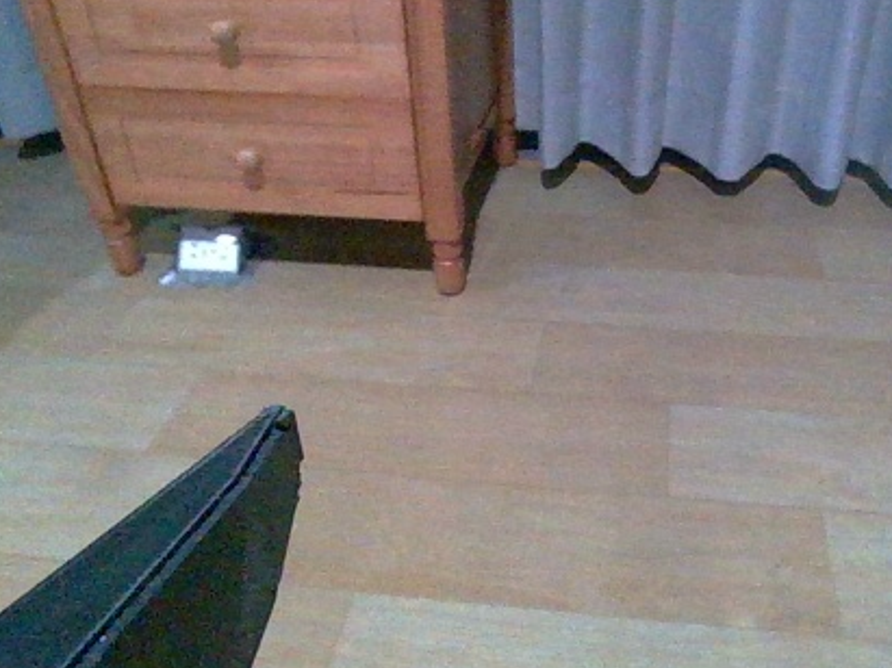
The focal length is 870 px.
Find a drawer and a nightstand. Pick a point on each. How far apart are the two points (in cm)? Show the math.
Drawer: at (200, 20), depth ≈ 86.6 cm
Nightstand: at (263, 3), depth ≈ 85.0 cm
Gap in the image plane ≈ 7.1 cm
Depth gap = 86.6 - 85.0 = 1.6 cm
Straight-line distance = √(gap in the image plane² + depth gap²) = √(7.1² + 1.6²) = 7.3 cm
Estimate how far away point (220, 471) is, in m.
0.086
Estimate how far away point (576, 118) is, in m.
1.184
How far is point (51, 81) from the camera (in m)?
0.910
